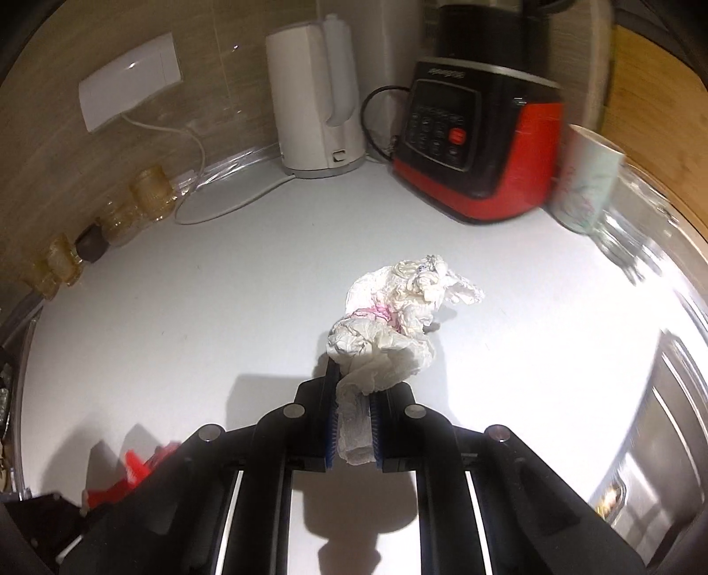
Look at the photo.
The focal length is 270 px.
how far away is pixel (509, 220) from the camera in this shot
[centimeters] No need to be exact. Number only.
30
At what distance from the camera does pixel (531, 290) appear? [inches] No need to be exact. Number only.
9
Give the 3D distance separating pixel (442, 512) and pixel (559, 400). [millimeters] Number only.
185
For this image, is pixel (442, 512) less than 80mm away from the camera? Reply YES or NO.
YES.
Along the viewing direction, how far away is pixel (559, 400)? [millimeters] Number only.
156
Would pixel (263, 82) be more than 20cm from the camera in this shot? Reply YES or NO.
YES.
